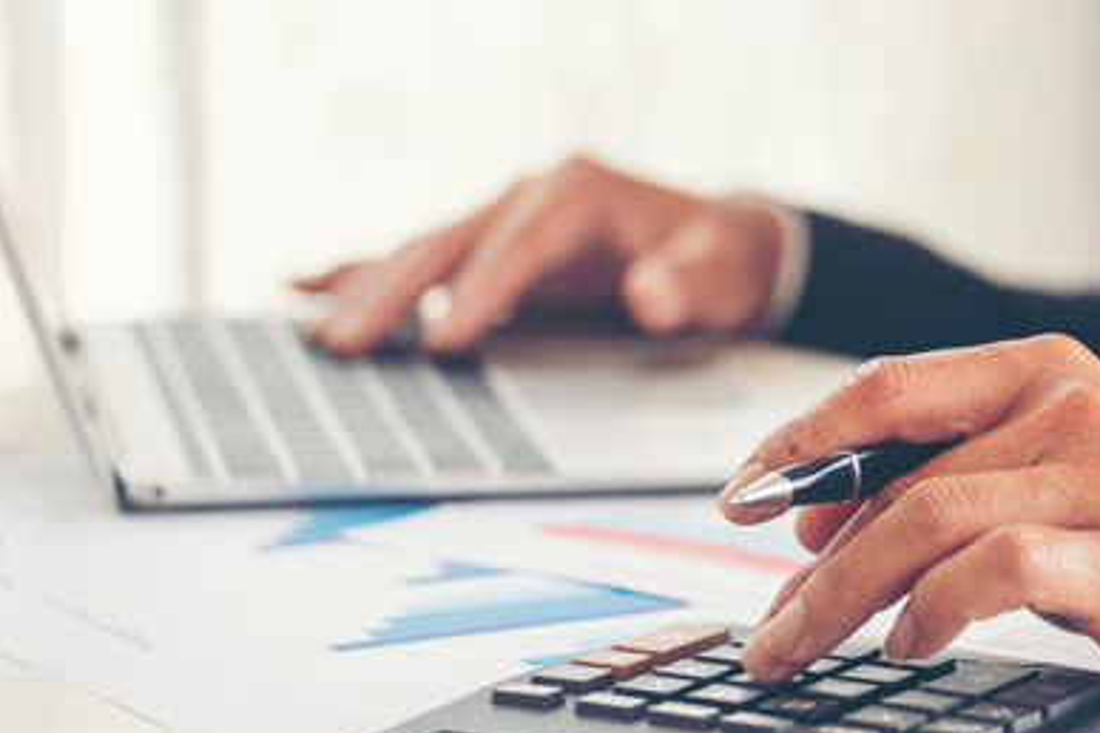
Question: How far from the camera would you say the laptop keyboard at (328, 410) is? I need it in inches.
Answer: Maybe 44.0 inches.

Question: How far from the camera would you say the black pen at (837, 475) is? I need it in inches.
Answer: Maybe 27.2 inches.

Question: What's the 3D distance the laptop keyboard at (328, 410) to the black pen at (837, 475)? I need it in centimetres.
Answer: Roughly 43.7 centimetres.

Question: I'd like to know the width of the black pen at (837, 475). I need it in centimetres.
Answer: My estimate is 1.0 centimetres.

